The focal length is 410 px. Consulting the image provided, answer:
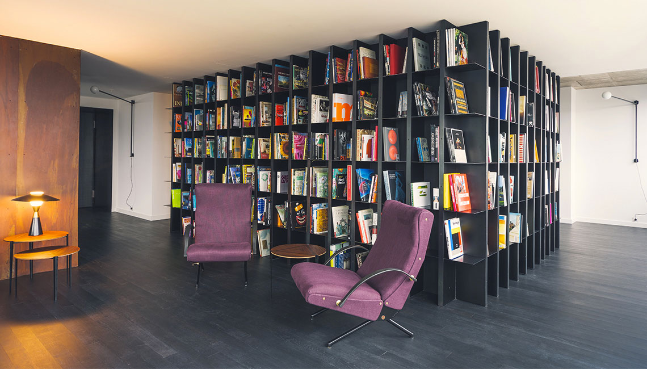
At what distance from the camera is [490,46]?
13.5 feet

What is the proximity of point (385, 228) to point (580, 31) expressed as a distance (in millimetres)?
2858

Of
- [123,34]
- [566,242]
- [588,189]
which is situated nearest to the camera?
[123,34]

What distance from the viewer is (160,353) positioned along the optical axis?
2797 millimetres

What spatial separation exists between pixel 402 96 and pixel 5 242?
4675mm

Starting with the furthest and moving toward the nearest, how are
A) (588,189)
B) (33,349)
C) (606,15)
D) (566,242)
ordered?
1. (588,189)
2. (566,242)
3. (606,15)
4. (33,349)

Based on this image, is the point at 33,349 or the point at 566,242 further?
the point at 566,242

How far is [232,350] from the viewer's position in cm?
286

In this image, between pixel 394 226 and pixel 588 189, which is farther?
pixel 588 189

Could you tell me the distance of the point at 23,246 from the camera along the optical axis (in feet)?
15.7

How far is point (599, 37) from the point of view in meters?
4.27

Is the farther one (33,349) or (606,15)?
(606,15)

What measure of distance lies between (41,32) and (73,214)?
2136mm

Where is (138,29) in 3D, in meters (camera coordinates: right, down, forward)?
(-1.95, -1.63, 4.30)

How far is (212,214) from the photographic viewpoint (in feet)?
15.4

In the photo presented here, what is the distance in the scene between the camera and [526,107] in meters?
4.81

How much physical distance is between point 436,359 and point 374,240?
5.83 feet

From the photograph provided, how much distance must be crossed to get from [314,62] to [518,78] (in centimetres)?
237

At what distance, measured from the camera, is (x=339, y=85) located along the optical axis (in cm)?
471

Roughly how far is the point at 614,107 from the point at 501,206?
6.01m

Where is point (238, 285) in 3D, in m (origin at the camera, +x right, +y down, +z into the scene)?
(-0.90, 1.07, 4.34)

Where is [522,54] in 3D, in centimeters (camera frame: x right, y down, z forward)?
(237, -155, 484)

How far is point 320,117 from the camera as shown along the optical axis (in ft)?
16.2
